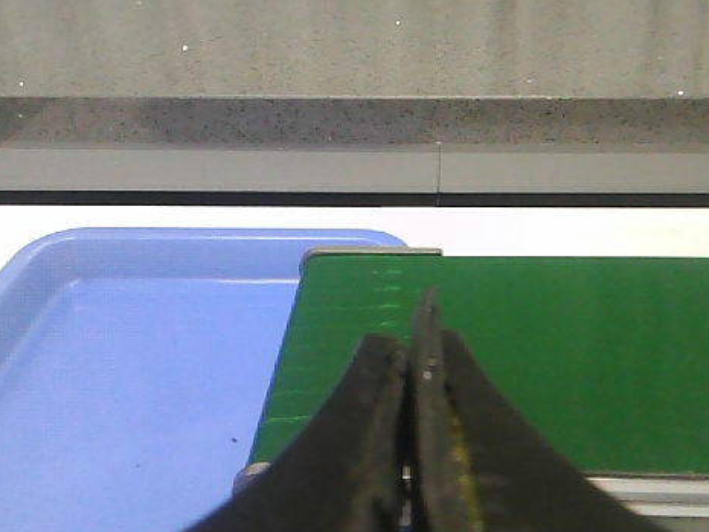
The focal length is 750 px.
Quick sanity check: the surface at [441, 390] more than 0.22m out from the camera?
No.

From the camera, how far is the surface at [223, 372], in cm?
44cm.

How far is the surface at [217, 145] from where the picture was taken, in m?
0.57m.

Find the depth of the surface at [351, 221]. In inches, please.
23in.

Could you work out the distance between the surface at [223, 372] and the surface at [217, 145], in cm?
20cm.

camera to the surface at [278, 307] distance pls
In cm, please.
49cm.

